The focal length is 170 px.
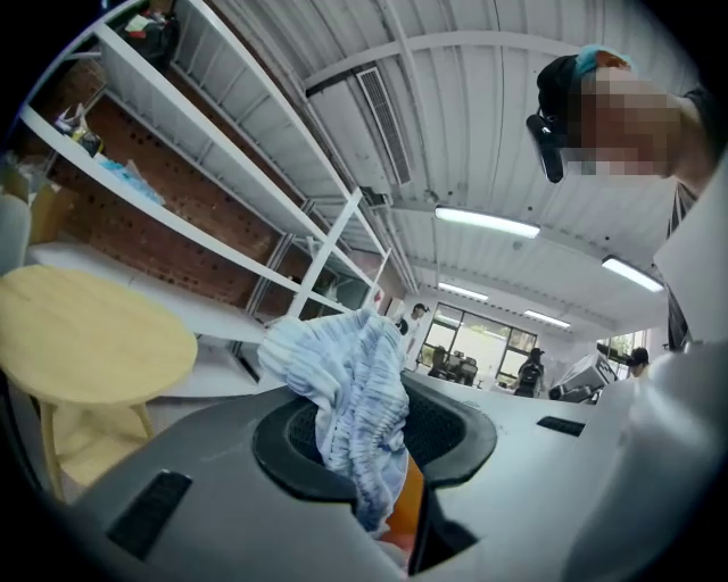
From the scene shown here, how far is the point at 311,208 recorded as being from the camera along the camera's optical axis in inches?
65.57

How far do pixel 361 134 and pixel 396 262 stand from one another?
282.1 cm

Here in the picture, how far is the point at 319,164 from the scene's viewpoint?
1.04 m

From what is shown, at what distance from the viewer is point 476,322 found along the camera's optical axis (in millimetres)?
4912

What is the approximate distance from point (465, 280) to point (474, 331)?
2.33m

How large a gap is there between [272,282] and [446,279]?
4053mm

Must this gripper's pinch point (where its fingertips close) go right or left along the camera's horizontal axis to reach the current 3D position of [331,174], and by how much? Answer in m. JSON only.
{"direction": "left", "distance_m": 0.271}

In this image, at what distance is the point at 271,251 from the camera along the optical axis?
151.8 centimetres

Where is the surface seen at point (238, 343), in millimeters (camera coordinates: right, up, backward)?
(-1233, -509, -1368)

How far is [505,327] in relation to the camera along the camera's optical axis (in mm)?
4484

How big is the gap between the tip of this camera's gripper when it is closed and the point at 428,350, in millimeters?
5771

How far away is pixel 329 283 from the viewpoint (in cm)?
172.6

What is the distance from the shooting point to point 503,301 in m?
4.03

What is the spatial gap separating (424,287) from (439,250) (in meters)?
2.61

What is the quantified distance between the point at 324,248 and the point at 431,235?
240.4 cm

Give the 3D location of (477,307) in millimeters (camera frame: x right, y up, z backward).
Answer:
(3505, -546, -4962)

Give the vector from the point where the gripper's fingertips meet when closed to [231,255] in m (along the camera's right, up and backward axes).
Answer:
(-0.695, 0.232, -0.613)

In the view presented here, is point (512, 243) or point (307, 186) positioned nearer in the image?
point (307, 186)

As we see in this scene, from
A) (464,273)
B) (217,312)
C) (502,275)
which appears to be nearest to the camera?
(217,312)

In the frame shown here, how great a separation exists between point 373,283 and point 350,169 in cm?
144.3

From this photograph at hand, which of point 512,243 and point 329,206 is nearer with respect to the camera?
point 329,206

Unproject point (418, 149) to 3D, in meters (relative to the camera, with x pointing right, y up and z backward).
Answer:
(0.552, 1.563, -1.540)

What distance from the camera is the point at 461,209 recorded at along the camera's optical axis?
1.69 meters

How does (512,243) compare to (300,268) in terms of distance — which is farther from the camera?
(512,243)

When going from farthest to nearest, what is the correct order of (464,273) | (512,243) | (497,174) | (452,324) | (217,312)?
(452,324) → (464,273) → (512,243) → (497,174) → (217,312)

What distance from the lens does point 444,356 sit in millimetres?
3605

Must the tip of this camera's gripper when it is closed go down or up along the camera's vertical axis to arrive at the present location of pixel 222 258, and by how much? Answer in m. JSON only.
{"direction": "up", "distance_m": 0.317}
